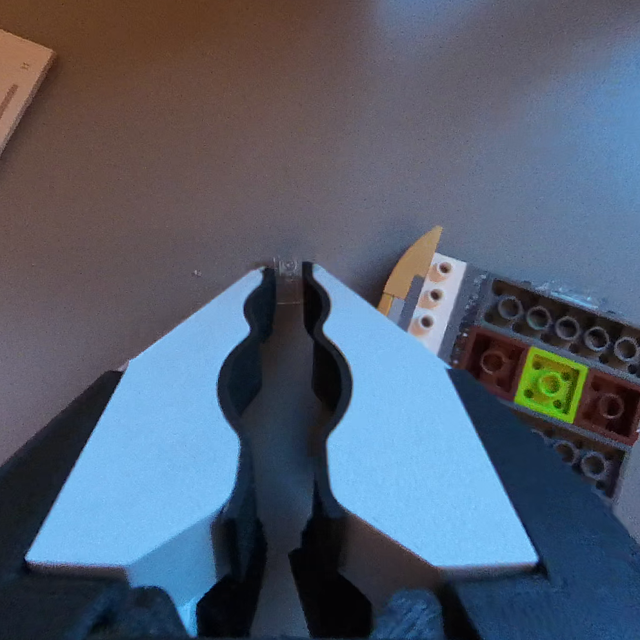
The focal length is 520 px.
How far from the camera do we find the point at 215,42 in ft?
0.549

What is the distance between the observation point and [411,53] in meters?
0.170

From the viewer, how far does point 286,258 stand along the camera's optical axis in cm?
15.6

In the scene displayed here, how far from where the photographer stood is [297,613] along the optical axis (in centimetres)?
14.0

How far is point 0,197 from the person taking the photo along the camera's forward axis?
15.6cm

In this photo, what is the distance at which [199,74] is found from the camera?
0.165m

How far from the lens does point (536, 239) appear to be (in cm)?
16.1

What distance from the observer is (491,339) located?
145 mm

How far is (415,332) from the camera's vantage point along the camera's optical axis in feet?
0.467

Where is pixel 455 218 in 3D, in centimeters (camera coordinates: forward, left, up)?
(16.1, -4.1, 3.1)
